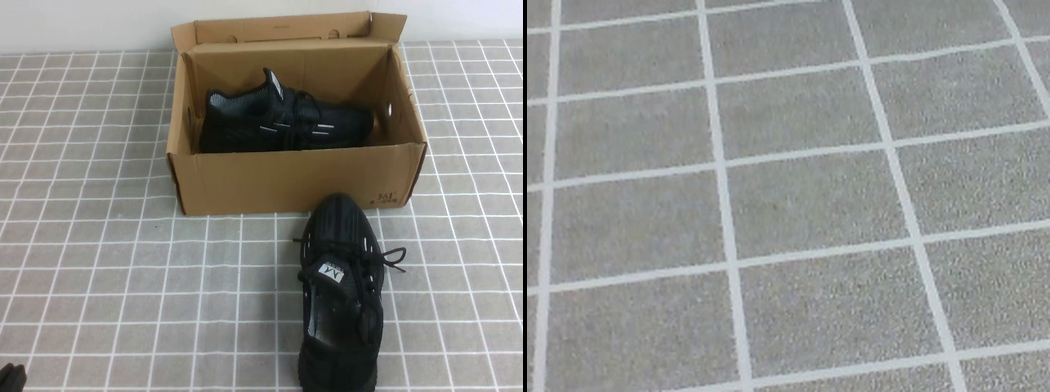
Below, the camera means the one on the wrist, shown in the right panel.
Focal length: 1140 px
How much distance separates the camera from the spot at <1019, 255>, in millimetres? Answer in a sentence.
The distance from the camera to the spot at <1019, 255> is 293 mm.

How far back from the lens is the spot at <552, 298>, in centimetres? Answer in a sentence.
The range from the camera to the spot at <552, 298> is 29.3 cm.

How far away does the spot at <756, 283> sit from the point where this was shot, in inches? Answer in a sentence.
From the viewpoint of this photo, the spot at <756, 283> is 11.5 in away.

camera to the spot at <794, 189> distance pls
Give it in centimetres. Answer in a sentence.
The camera is separated from the spot at <794, 189> by 31.7 cm.

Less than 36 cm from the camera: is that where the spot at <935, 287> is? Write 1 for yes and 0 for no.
1

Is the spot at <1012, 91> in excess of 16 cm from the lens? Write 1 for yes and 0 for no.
1

